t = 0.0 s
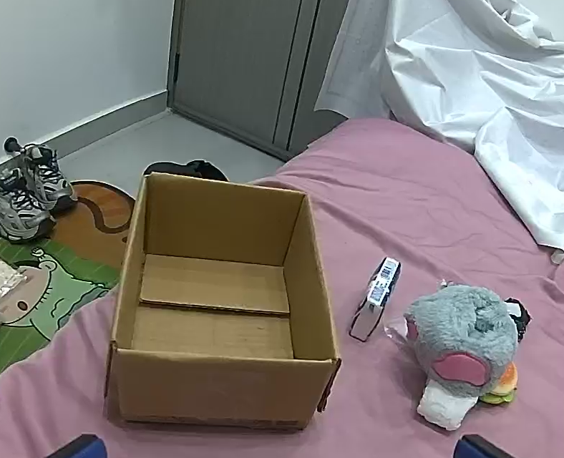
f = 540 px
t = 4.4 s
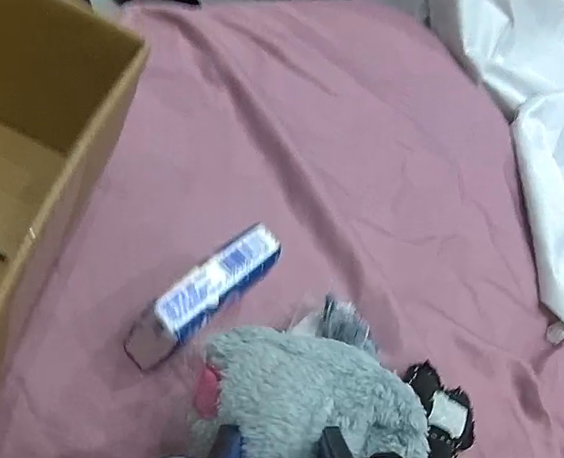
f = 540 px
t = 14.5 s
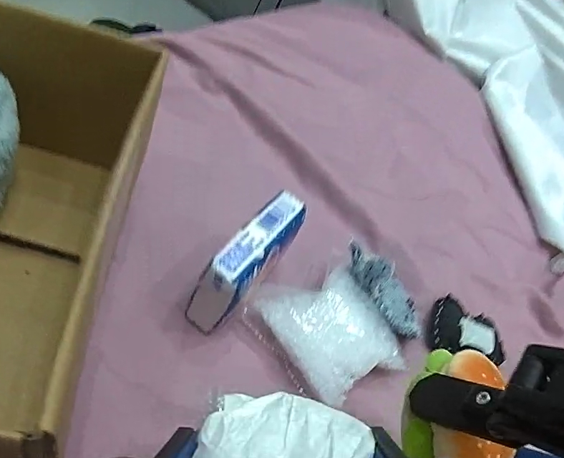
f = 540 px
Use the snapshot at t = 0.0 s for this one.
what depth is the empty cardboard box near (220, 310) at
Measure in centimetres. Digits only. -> 46.8
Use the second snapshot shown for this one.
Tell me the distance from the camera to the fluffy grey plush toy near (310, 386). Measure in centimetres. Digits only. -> 15.2
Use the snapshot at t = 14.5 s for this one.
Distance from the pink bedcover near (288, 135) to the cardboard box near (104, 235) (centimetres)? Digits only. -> 21.2
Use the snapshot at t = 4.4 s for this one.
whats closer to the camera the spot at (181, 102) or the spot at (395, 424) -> spot at (395, 424)
